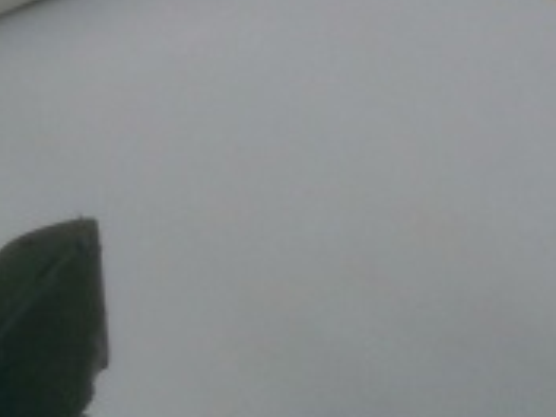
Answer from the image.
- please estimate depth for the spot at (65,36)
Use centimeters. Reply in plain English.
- Relative to the camera, the spot at (65,36) sits at a depth of 36.5cm.
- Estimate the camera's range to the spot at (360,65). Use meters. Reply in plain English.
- The range from the camera to the spot at (360,65) is 0.340m.
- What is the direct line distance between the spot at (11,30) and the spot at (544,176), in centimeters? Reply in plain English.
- The spot at (11,30) and the spot at (544,176) are 28.0cm apart.
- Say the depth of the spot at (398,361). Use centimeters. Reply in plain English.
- The range from the camera to the spot at (398,361) is 22.4cm.
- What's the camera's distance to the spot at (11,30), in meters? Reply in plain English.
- The z-distance from the camera to the spot at (11,30) is 0.371m.
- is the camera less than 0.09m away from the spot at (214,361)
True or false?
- False
